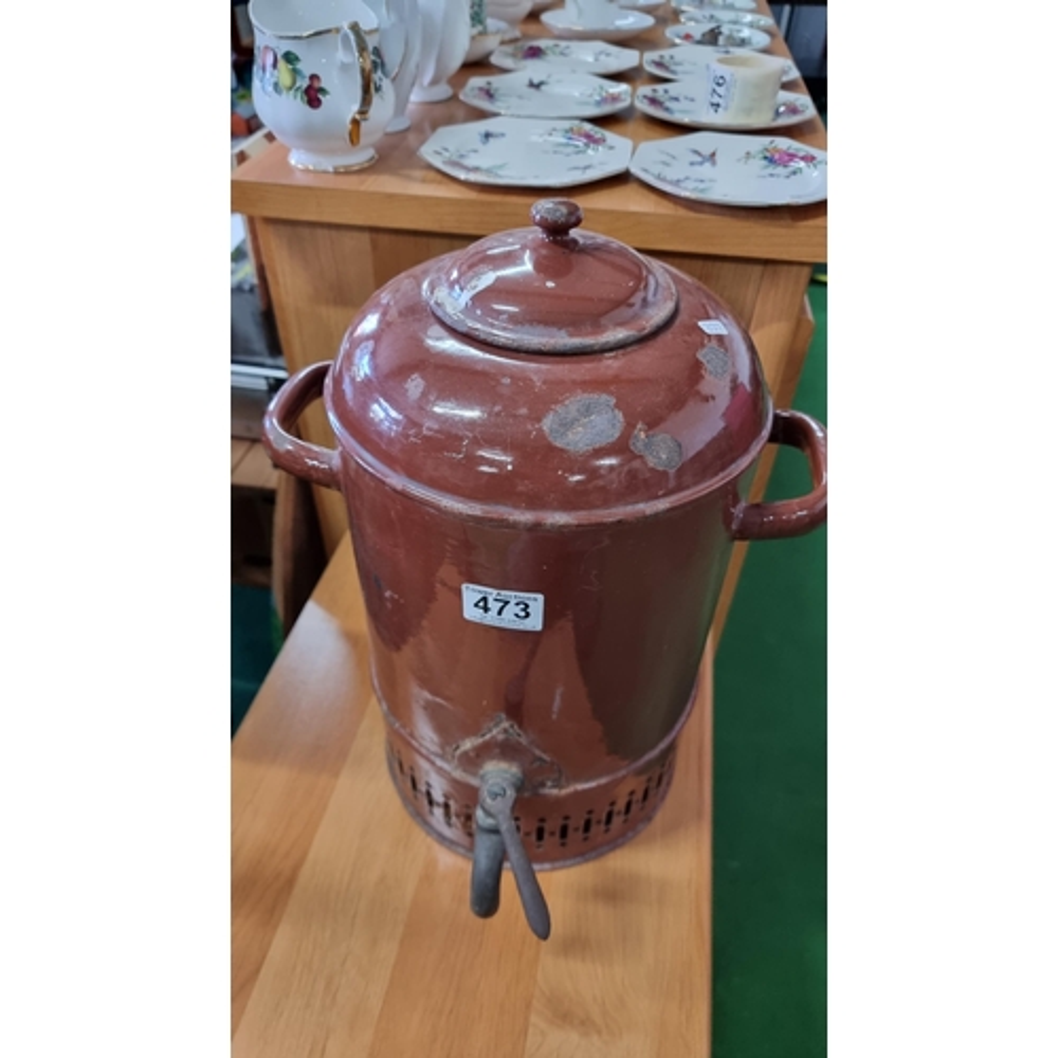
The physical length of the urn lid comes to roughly 14.6 centimetres.
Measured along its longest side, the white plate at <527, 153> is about 18.2 centimetres.
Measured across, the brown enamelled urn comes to 32.2 centimetres.
